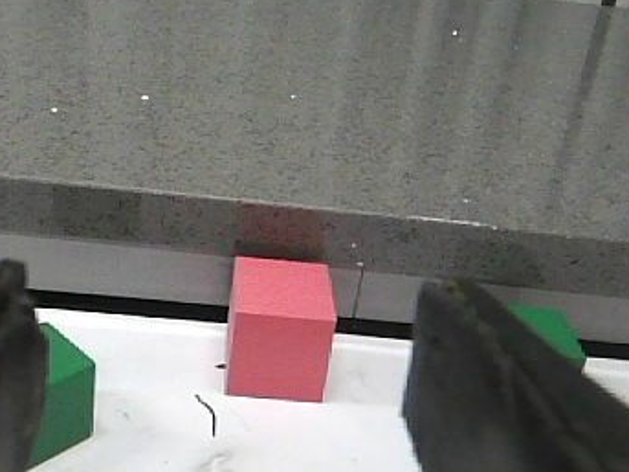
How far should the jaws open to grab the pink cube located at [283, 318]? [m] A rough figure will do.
Probably around 0.06 meters.

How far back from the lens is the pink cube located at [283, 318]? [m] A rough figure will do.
Estimated at 0.52 meters.

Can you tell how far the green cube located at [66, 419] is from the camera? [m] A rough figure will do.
0.48 meters from the camera.

